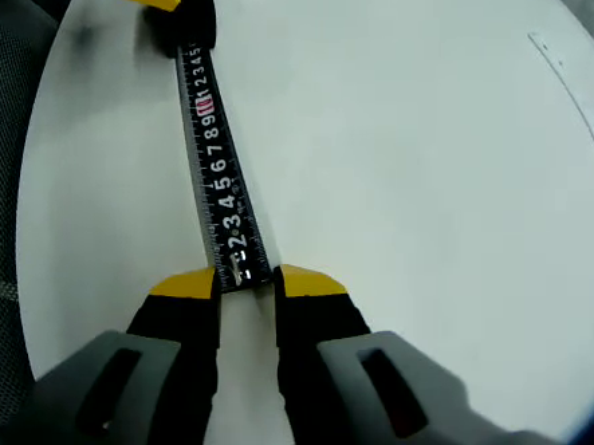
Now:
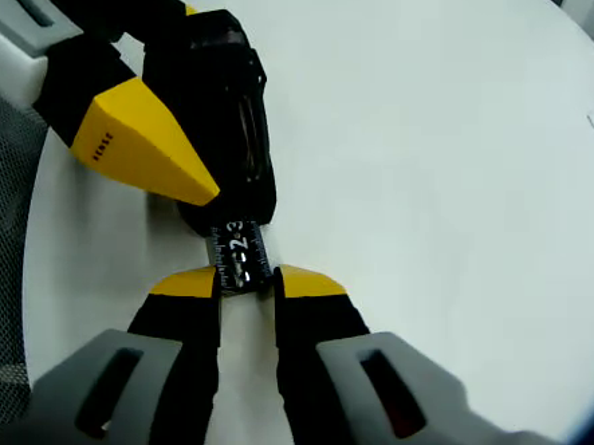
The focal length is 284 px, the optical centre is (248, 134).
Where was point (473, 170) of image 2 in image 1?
[381, 35]
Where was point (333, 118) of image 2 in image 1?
[268, 0]
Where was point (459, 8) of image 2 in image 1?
out of view
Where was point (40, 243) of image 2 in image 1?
[49, 93]
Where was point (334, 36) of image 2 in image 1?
out of view
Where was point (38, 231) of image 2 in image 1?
[48, 87]
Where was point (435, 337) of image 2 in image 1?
[347, 131]
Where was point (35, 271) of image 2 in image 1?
[42, 112]
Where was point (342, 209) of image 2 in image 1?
[268, 44]
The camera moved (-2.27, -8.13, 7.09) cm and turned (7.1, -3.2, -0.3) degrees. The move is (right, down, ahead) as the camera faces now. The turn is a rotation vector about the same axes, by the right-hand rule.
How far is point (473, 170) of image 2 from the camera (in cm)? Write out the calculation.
Same point in image 1: (381, 35)
Lens distortion: too large to triangulate
Estimated depth ~ 14.1 cm
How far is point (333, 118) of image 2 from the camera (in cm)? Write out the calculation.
Same point in image 1: (268, 0)
Lens distortion: too large to triangulate
Estimated depth ~ 17.8 cm
